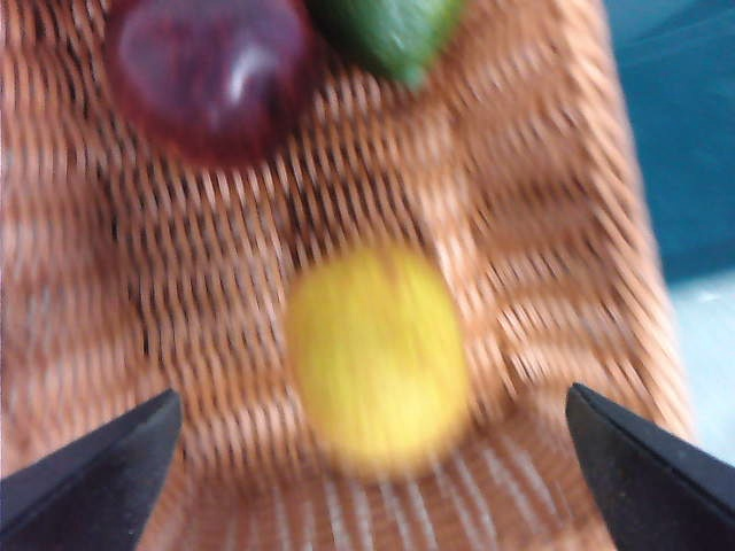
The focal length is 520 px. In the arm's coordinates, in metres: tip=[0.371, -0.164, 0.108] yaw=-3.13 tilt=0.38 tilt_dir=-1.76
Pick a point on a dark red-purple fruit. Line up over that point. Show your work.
Dark red-purple fruit: at (213, 75)
Going straight down, the gripper lands at: (372, 378)
Error right in the picture ≈ -0.042 m
Error up in the picture ≈ 0.083 m
Picture right, in the arm's axes = (cos(yaw), sin(yaw)) = (cos(-3.13), sin(-3.13)) = (-1.000, -0.012)
Picture up, in the arm's axes = (-sin(yaw), cos(yaw)) = (0.012, -1.000)
Move = error right · picture right + error up · picture up = -0.042 · (-1.000, -0.012) + 0.083 · (0.012, -1.000) = (0.043, -0.082) m
New position = tip + move = (0.371, -0.164) + (0.043, -0.082) = (0.414, -0.246) m
Length of the move = √(0.043² + (-0.082)²) = 0.093 m
Lined up before the move (within 0.02 m)? 0.093 ≥ 0.02, so no
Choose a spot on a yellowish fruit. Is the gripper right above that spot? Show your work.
Yellowish fruit: at (378, 357)
Going straight down, the gripper lands at: (372, 378)
Error right in the picture ≈ 0.001 m
Error up in the picture ≈ 0.006 m
Picture right, in the arm's axes = (cos(yaw), sin(yaw)) = (cos(-3.13), sin(-3.13)) = (-1.000, -0.012)
Picture up, in the arm's axes = (-sin(yaw), cos(yaw)) = (0.012, -1.000)
Move = error right · picture right + error up · picture up = 0.001 · (-1.000, -0.012) + 0.006 · (0.012, -1.000) = (-0.001, -0.006) m
New position = tip + move = (0.371, -0.164) + (-0.001, -0.006) = (0.370, -0.170) m
Length of the move = √((-0.001)² + (-0.006)²) = 0.006 m
Lined up (within 0.02 m)? 0.006 < 0.02, so yes
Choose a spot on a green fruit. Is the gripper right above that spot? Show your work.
Green fruit: at (391, 28)
Going straight down, the gripper lands at: (372, 378)
Error right in the picture ≈ 0.006 m
Error up in the picture ≈ 0.104 m
Picture right, in the arm's axes = (cos(yaw), sin(yaw)) = (cos(-3.13), sin(-3.13)) = (-1.000, -0.012)
Picture up, in the arm's axes = (-sin(yaw), cos(yaw)) = (0.012, -1.000)
Move = error right · picture right + error up · picture up = 0.006 · (-1.000, -0.012) + 0.104 · (0.012, -1.000) = (-0.005, -0.104) m
New position = tip + move = (0.371, -0.164) + (-0.005, -0.104) = (0.366, -0.268) m
Length of the move = √((-0.005)² + (-0.104)²) = 0.104 m
Lined up (within 0.02 m)? 0.104 ≥ 0.02, so no
